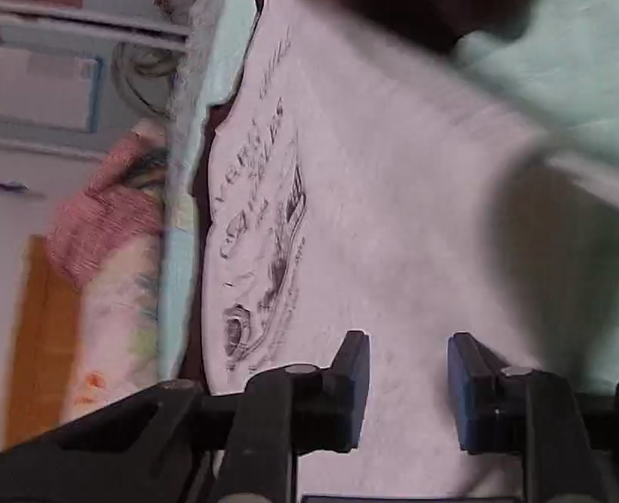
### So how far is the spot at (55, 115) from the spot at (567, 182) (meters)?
2.918 m.

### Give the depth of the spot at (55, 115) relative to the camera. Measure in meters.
2.602 m.

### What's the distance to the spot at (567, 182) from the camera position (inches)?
4.2 in.

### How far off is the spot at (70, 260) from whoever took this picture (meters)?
1.627 m.

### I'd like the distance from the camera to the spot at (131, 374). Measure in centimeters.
116.9 cm.

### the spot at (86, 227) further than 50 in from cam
Yes.

